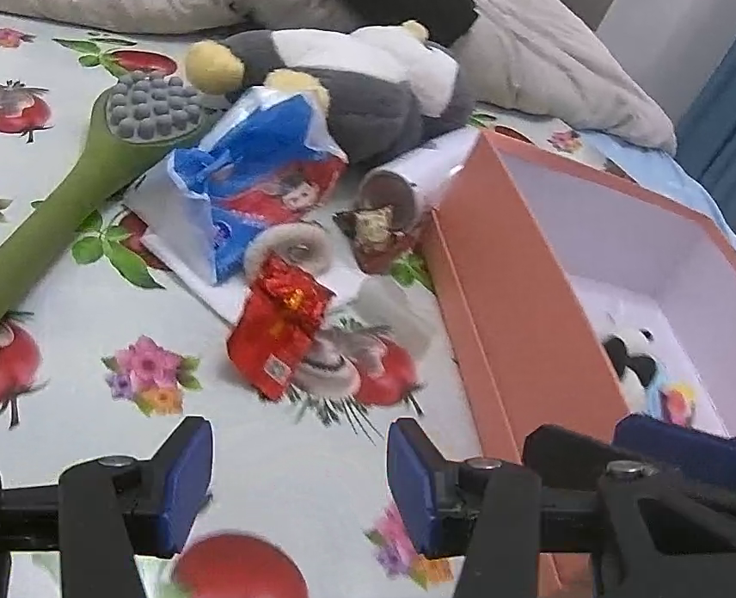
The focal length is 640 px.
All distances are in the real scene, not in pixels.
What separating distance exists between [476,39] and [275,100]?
47.4cm

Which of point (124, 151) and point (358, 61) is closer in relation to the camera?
point (124, 151)

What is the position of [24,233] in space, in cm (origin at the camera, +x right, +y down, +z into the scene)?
(-21.1, -4.0, 35.6)

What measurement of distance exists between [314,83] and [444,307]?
0.672 feet

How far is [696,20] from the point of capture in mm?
2060

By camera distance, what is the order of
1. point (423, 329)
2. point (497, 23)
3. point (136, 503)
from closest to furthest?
point (136, 503)
point (423, 329)
point (497, 23)

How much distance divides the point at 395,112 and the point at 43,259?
0.32m

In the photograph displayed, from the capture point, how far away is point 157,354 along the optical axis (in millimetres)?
373

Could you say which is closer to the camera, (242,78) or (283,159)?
(283,159)

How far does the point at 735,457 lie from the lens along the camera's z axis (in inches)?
6.84

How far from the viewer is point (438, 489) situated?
0.364 feet

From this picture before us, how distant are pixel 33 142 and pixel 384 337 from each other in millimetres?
317

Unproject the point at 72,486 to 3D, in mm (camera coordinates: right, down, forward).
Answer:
(-45, 30, 89)

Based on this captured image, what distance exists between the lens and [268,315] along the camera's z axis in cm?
40.9

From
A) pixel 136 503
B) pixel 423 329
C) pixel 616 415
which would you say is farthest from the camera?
pixel 423 329

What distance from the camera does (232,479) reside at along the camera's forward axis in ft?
1.10

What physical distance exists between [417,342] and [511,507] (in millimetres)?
386

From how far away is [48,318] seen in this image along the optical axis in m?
0.35

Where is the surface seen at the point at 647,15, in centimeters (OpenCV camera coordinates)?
(102.4, -99.1, 198.9)

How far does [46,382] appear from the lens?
32.4 centimetres

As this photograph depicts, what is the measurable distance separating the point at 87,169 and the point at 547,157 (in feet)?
1.23

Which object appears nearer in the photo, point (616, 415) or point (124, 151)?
point (616, 415)

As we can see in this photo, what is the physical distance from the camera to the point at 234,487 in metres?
0.33
